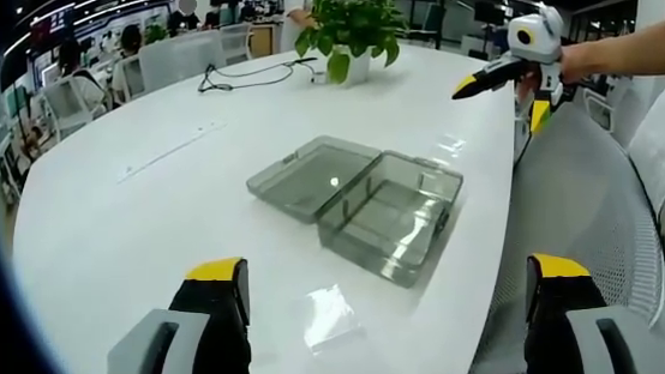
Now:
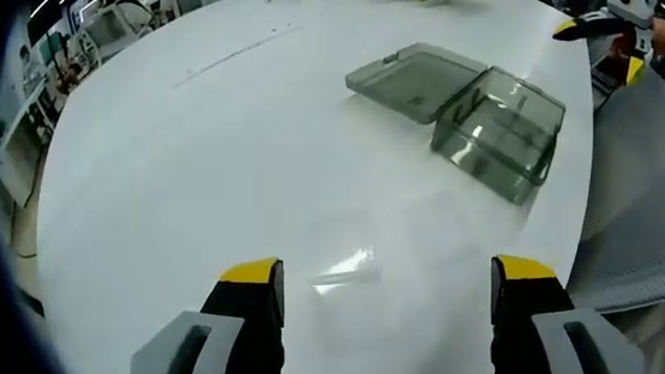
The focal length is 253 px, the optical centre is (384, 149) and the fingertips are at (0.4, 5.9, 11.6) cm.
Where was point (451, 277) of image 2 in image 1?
[340, 361]
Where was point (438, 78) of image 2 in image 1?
[334, 171]
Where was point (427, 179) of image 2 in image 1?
[316, 274]
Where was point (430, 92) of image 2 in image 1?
[319, 191]
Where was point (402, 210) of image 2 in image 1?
[290, 308]
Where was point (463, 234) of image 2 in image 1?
[351, 323]
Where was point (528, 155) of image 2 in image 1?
[419, 239]
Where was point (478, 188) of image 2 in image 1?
[368, 277]
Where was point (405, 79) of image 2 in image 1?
[301, 178]
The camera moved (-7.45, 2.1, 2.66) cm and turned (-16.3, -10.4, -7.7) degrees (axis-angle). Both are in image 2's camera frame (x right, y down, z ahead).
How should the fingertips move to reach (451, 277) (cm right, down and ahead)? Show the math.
Same point in image 1: (340, 361)
Lens distortion: too large to triangulate
Depth by eye ≈ 16.8 cm
Right of the camera ≈ 5.0 cm
Down from the camera ≈ 9.6 cm
From the fingertips = (right, down, depth) - fingertips = (5.0, 9.6, 16.8) - (0.4, 5.9, 11.6) = (4.6, 3.7, 5.2) cm
Between the fingers? no
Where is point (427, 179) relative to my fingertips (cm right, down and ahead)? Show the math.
Same point in image 1: (316, 274)
Lens distortion: too large to triangulate
Depth by eye ≈ 22.9 cm
Right of the camera = (x - centre x) * depth / focal length = (427 - 384) * 22.9 / 253 = 3.9 cm
Down from the camera = (y - centre y) * depth / focal length = (179 - 149) * 22.9 / 253 = 2.7 cm
From the fingertips = (right, down, depth) - fingertips = (3.9, 2.7, 22.9) - (0.4, 5.9, 11.6) = (3.5, -3.2, 11.3) cm
Between the fingers? no
